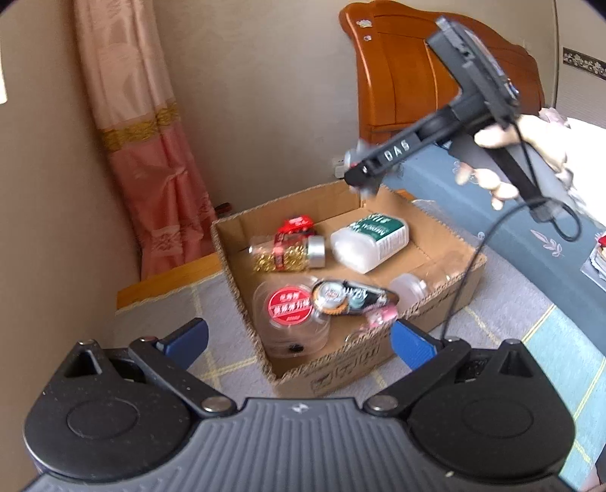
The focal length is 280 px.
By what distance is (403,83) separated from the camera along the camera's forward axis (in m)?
0.935

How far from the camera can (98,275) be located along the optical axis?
17.72 inches

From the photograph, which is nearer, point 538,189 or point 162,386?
point 162,386

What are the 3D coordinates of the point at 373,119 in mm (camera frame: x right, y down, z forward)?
(283, -516, 969)

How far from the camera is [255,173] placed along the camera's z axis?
1.132 meters

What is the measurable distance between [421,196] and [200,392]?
0.945 meters

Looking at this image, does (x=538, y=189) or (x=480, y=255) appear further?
(x=480, y=255)

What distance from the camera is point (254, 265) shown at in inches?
14.13

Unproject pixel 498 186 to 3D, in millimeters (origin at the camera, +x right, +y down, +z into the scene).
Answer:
(166, -56, 189)

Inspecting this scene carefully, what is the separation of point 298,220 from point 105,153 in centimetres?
62.7

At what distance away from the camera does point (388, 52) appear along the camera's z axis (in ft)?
2.850

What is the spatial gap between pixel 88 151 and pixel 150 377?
68.5cm

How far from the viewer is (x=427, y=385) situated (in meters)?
0.066

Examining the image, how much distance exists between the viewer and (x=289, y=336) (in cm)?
25.4

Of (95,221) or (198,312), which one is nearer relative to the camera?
(198,312)

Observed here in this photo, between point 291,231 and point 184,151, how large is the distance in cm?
52.9

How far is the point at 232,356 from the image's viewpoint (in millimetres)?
297

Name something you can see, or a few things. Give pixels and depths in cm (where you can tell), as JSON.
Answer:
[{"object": "correction tape", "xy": [352, 298], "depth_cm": 26.6}, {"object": "wooden headboard", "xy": [409, 75], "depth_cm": 92.9}, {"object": "green label", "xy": [381, 226], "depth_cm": 34.1}, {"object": "red toy car", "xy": [297, 224], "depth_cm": 40.1}, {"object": "gold-filled jar", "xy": [288, 253], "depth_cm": 34.6}, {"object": "red-lidded clear tub", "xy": [289, 308]}]
